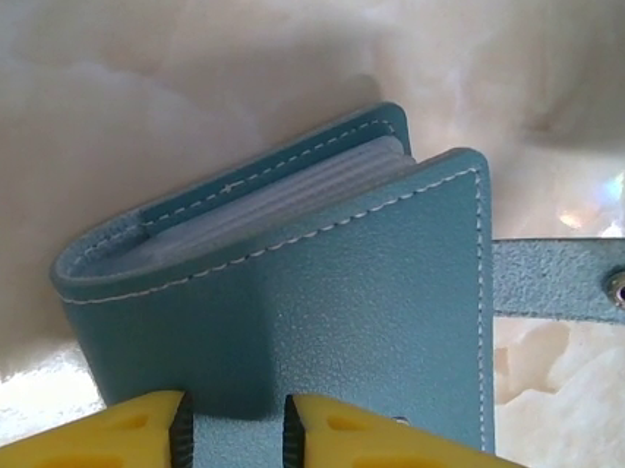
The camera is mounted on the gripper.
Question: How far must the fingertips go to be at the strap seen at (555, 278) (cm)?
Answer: approx. 7 cm

